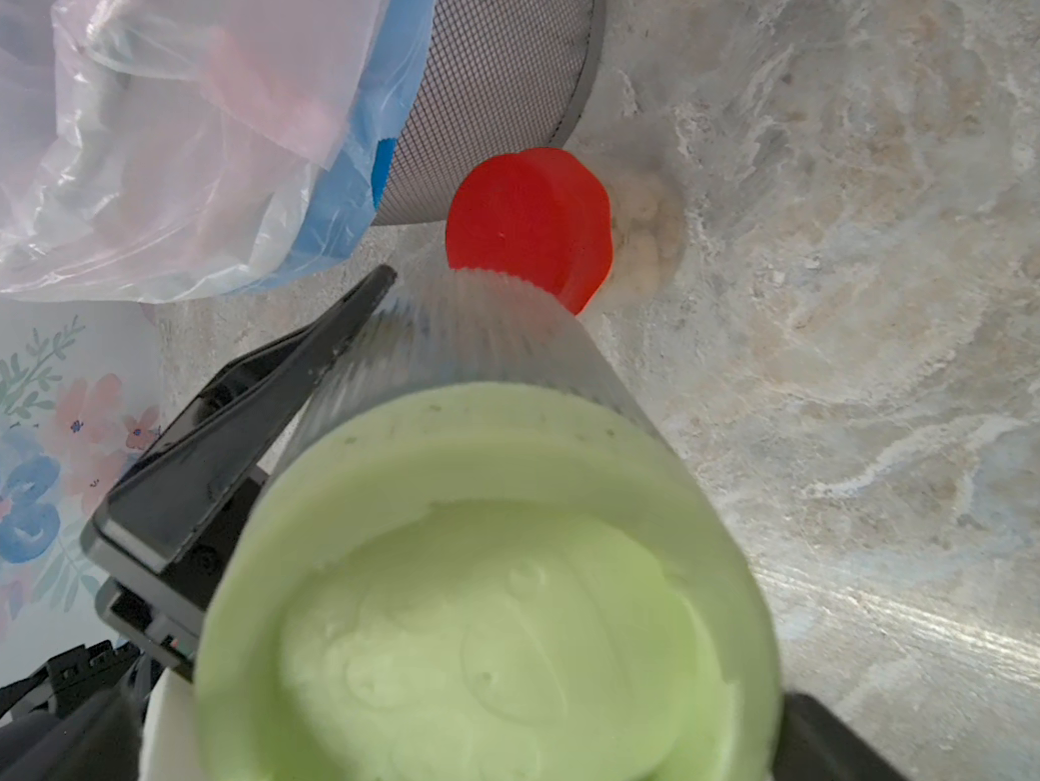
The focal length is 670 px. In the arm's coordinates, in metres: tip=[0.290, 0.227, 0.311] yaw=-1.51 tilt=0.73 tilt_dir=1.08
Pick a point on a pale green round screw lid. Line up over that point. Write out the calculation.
Pale green round screw lid: pixel (488, 650)
Spot straight below the gripper: (466, 728)
Error right in the image ≈ 0.006 m
Error up in the image ≈ 0.014 m
Image right, in the arm's axes = (cos(yaw), sin(yaw)) = (cos(-1.51), sin(-1.51)) = (0.061, -0.998)
Image up, in the arm's axes = (-sin(yaw), cos(yaw)) = (0.998, 0.061)
Move = error right × image right + error up × image up = 0.006 × (0.061, -0.998) + 0.014 × (0.998, 0.061) = (0.014, -0.005) m
Goal = tip + move = (0.290, 0.227) + (0.014, -0.005) = (0.304, 0.222) m
Distance to move = √(0.014² + (-0.005)²) = 0.015 m
Lined up before the move (within 0.02 m)? 0.015 < 0.02, so yes
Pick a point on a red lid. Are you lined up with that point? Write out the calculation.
Red lid: pixel (527, 225)
Spot straight below the gripper: (466, 728)
Error right in the image ≈ -0.096 m, ignoring height (the point only appears right of the landing spot because of the viewpoint)
Error up in the image ≈ 0.076 m
Image right, in the arm's axes = (cos(yaw), sin(yaw)) = (cos(-1.51), sin(-1.51)) = (0.061, -0.998)
Image up, in the arm's axes = (-sin(yaw), cos(yaw)) = (0.998, 0.061)
Move = error right × image right + error up × image up = -0.096 × (0.061, -0.998) + 0.076 × (0.998, 0.061) = (0.070, 0.100) m
Goal = tip + move = (0.290, 0.227) + (0.070, 0.100) = (0.360, 0.327) m
Distance to move = √(0.070² + 0.100²) = 0.122 m
Lined up (within 0.02 m)? 0.122 ≥ 0.02, so no
